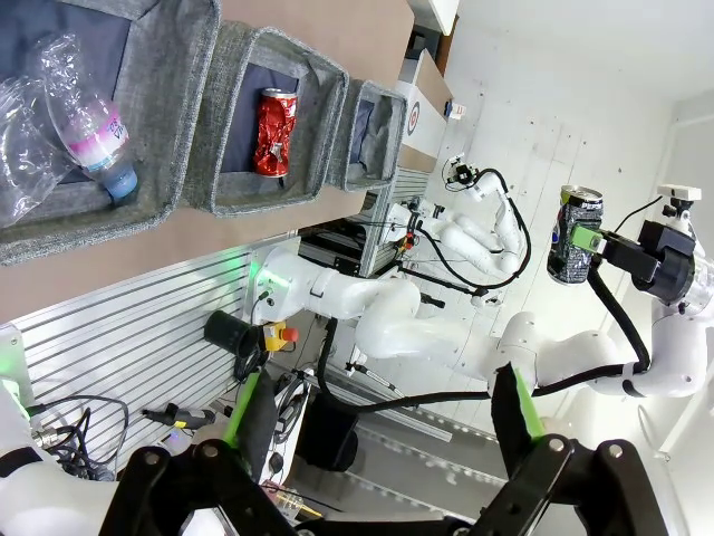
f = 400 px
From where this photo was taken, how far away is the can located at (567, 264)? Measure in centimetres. 42.9 cm
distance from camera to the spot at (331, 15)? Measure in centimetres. 60.8 cm
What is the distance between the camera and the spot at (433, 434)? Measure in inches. 133.4 in
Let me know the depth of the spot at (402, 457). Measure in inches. 121.8 in
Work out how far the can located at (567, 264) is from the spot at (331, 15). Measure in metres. 0.558 m
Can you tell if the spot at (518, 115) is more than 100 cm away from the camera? yes
